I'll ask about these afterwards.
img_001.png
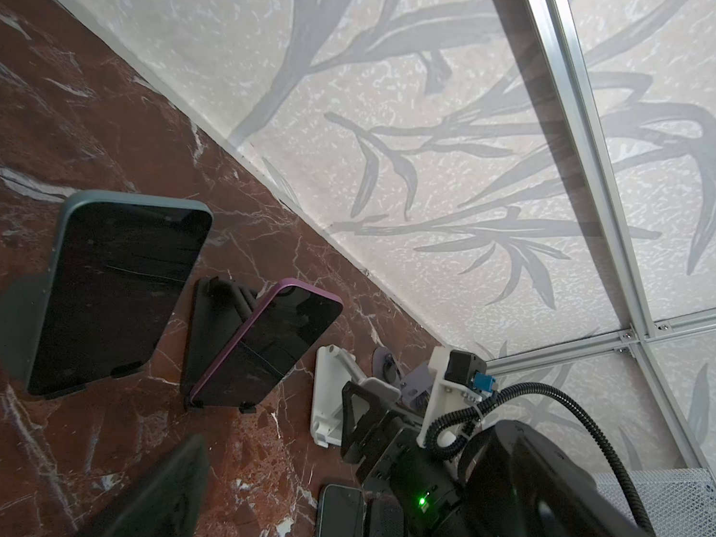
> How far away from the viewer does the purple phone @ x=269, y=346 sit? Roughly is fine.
278 millimeters
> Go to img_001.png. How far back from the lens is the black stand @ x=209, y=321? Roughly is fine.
337 millimeters
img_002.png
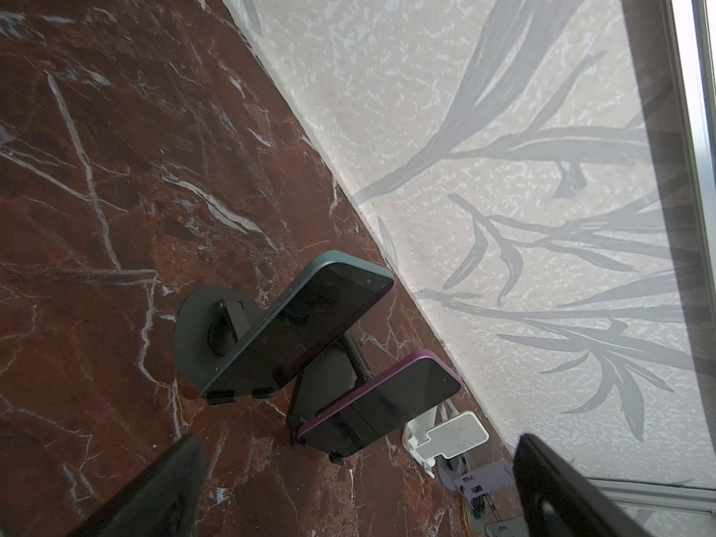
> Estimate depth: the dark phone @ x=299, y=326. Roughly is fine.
206 millimeters
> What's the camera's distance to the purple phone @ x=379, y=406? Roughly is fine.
283 millimeters
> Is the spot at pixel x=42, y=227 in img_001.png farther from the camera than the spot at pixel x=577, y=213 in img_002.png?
no
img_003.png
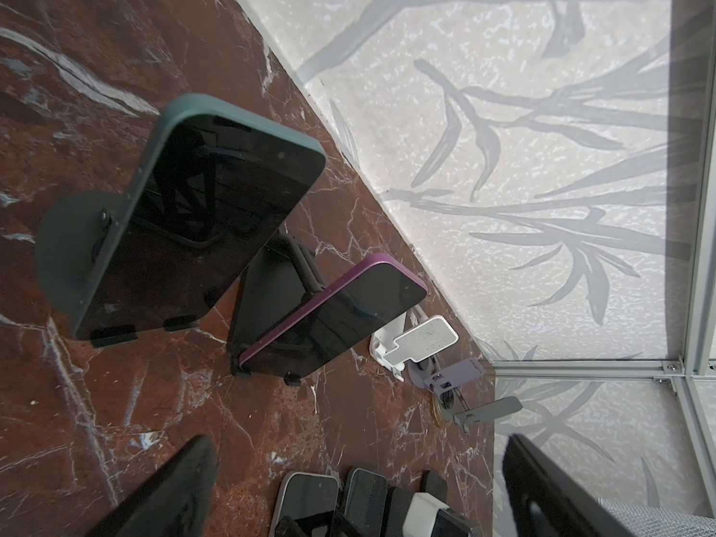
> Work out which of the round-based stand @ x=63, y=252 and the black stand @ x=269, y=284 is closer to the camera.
the round-based stand
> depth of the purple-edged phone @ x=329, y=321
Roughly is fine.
235 millimeters
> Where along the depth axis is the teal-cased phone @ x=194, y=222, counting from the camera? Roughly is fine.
137 millimeters
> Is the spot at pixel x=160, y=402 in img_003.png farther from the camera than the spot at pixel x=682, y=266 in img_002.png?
no
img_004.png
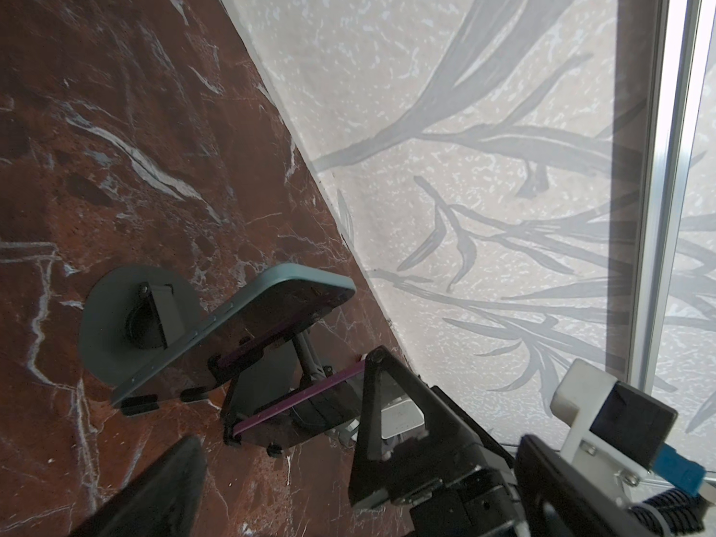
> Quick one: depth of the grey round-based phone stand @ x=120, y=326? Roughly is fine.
227 millimeters
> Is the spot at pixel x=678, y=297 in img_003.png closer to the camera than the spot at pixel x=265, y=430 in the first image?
no
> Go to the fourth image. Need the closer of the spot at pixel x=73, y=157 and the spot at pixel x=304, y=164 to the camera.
the spot at pixel x=73, y=157
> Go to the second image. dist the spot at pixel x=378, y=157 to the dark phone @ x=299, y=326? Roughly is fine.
338 millimeters
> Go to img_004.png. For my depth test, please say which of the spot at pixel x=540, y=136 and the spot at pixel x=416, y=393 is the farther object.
the spot at pixel x=540, y=136
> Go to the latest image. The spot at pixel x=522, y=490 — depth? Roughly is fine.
91 millimeters
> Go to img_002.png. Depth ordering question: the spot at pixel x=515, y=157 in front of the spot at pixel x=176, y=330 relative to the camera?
no
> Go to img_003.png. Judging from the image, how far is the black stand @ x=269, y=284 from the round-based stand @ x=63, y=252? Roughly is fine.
147 millimeters
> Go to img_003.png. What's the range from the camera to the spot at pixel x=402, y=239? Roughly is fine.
539 millimeters
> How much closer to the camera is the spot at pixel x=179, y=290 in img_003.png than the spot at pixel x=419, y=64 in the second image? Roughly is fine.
218 millimeters
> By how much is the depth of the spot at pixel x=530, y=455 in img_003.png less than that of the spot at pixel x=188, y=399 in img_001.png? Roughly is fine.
202 millimeters
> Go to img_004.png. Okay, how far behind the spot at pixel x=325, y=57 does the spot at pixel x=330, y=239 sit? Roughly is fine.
83 millimeters
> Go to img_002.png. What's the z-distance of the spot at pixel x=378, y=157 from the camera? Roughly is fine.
479 millimeters
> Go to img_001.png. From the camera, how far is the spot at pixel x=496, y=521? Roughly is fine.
207 millimeters
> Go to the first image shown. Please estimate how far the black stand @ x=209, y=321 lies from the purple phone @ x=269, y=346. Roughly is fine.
99 millimeters
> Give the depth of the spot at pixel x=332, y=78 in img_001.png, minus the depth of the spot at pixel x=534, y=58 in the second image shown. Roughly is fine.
56 millimeters
